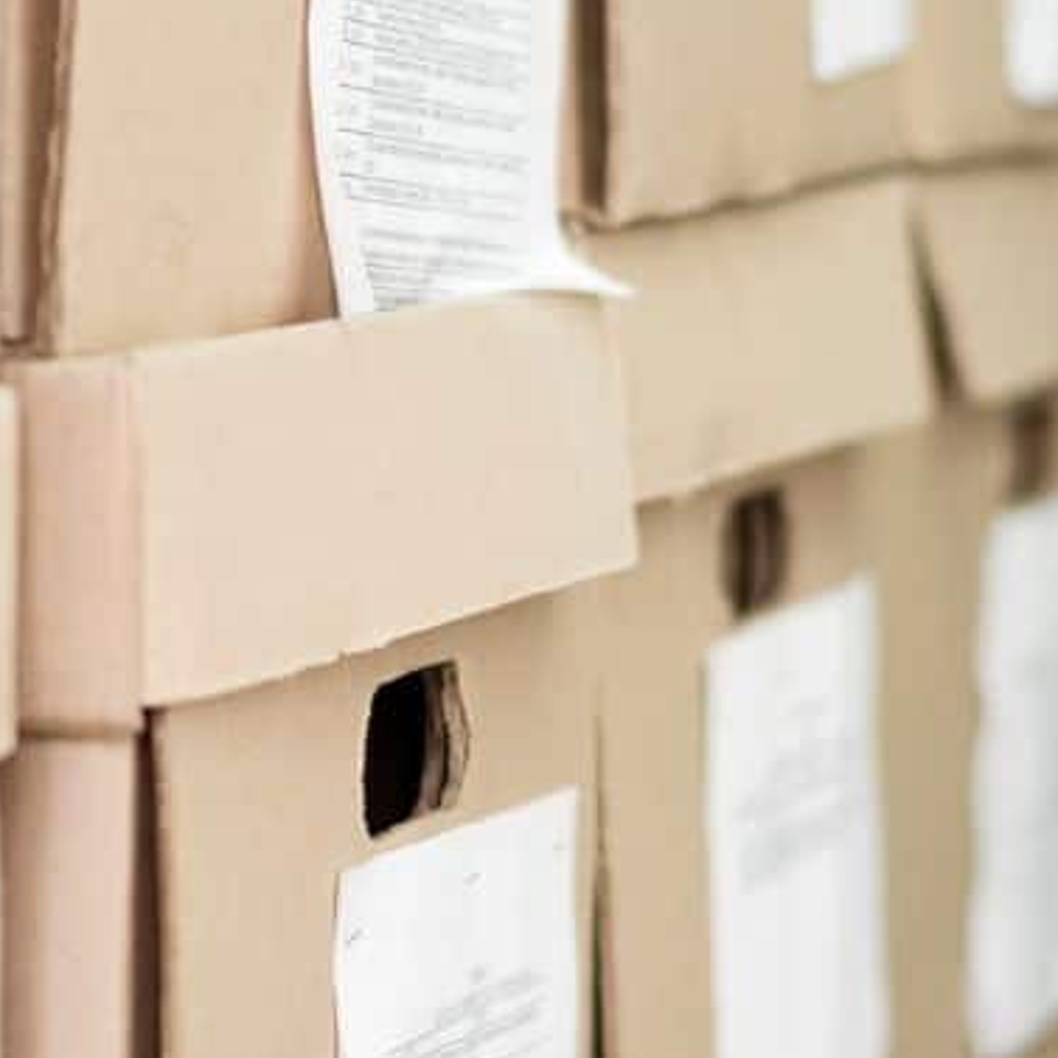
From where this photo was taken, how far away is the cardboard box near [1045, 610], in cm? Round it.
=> It's roughly 164 centimetres from the lens.
